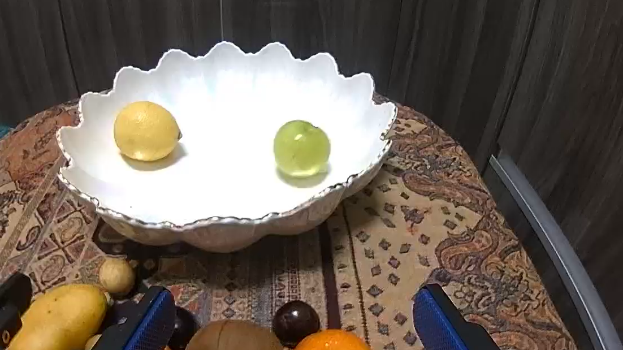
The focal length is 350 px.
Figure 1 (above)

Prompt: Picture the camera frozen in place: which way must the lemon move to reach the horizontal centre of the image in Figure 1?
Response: right

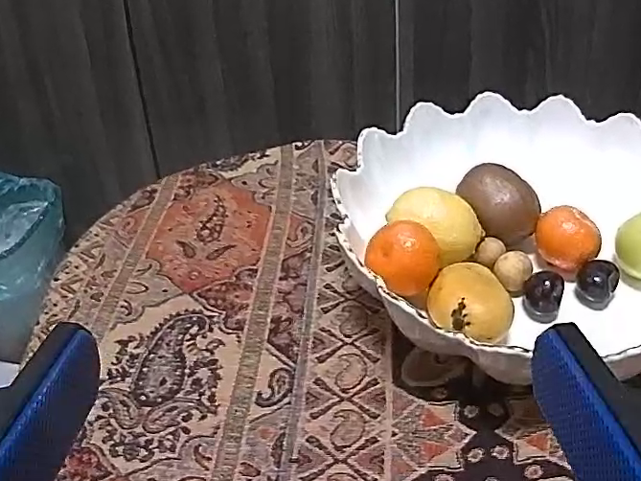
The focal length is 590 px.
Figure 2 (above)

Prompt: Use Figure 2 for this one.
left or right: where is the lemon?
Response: right

